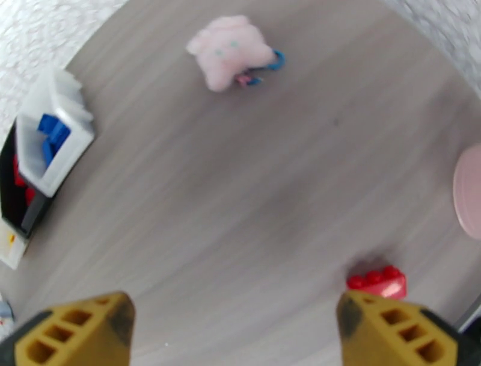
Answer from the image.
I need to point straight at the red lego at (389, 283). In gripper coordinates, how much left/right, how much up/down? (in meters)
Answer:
Right: 0.110 meters, down: 0.048 meters
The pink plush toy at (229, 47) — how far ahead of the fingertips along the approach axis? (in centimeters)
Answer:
18.4 centimeters
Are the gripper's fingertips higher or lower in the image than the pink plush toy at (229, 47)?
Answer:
Lower
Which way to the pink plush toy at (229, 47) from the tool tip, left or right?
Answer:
Left
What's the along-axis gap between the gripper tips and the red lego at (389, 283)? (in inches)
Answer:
1.6 inches
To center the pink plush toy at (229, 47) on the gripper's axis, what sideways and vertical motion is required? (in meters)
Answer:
Left: 0.010 meters, up: 0.102 meters
